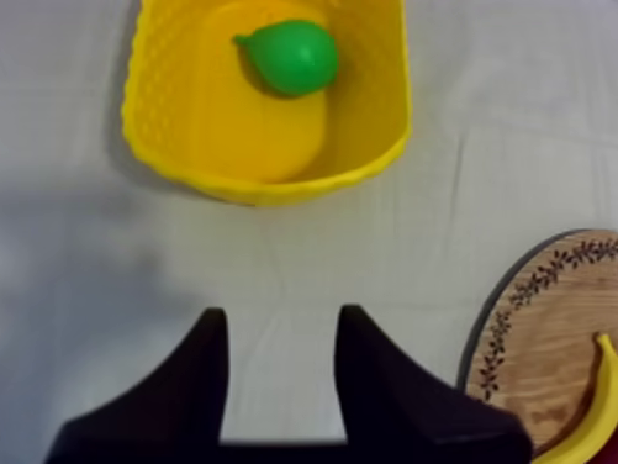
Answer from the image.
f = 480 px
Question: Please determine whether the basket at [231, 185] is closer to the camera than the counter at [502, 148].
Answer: yes

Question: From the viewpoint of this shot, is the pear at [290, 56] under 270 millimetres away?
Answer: no

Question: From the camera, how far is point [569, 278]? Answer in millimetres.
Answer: About 420 millimetres.

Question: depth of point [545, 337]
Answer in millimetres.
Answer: 416 millimetres or so.

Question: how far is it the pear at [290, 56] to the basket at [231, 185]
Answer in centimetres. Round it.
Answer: Straight line: 14 centimetres.

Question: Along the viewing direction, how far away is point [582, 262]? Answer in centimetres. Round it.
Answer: Somewhere near 42 centimetres.

